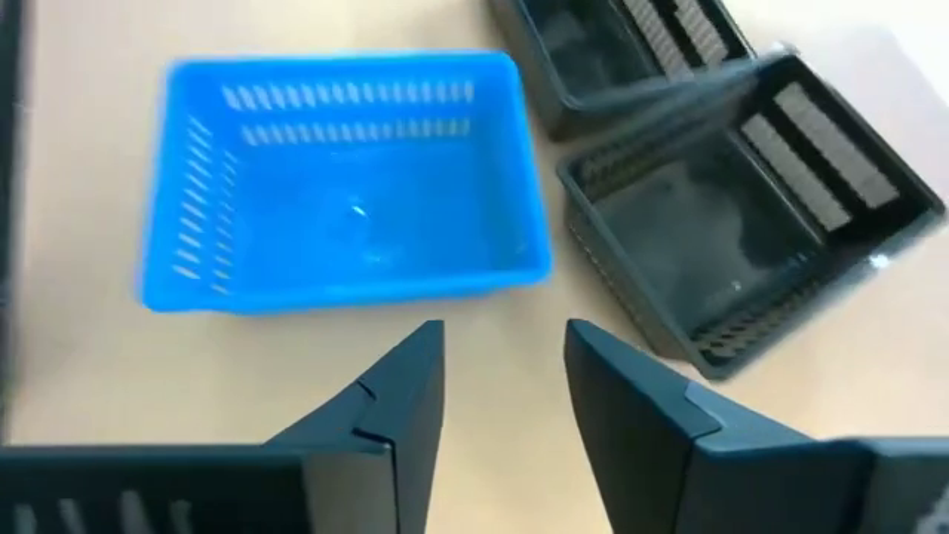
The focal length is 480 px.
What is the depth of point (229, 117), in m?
0.221
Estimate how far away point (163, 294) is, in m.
0.171
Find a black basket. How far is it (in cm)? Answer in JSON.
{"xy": [746, 199], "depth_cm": 27.1}
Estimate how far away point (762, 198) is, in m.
0.272
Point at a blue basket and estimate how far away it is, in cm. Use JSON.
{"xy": [347, 190], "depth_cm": 24.9}
